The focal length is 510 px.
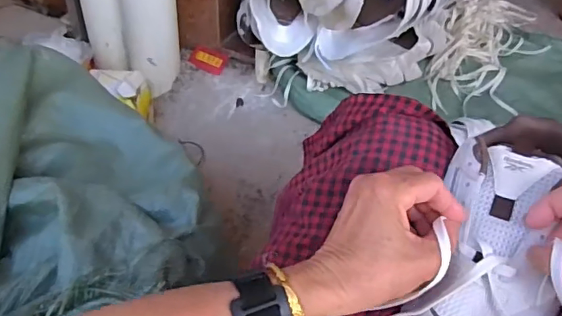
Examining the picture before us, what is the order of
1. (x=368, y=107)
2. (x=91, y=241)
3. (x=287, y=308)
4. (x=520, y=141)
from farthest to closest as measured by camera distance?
(x=91, y=241), (x=368, y=107), (x=520, y=141), (x=287, y=308)

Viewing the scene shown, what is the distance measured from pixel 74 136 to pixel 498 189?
23.73 inches

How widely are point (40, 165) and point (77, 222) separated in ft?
0.65

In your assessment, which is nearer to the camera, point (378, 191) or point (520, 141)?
point (378, 191)

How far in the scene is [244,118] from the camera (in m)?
1.06

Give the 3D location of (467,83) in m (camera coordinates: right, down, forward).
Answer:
(0.386, -0.153, 1.059)

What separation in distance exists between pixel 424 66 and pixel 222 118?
0.46 meters

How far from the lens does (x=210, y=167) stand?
1.01 m

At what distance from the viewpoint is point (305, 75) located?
1012mm

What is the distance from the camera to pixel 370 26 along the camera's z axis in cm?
87.5

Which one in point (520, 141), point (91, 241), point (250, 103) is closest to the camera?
point (520, 141)

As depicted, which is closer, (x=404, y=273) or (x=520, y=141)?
(x=404, y=273)

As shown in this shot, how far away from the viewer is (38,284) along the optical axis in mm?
556

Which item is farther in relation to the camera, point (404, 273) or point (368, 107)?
point (368, 107)

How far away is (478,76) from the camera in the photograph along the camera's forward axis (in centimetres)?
106.7

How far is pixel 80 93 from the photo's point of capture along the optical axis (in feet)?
2.66

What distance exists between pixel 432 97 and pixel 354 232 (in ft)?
2.46

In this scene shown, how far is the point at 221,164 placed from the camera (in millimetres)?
1013

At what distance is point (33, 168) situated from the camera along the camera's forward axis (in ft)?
2.33

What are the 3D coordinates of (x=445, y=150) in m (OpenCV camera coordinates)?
(0.142, -0.007, 0.442)

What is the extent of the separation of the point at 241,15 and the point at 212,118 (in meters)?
0.22

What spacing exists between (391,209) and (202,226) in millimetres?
331

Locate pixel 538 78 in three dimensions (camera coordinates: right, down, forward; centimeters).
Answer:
(53.2, -16.5, 105.8)
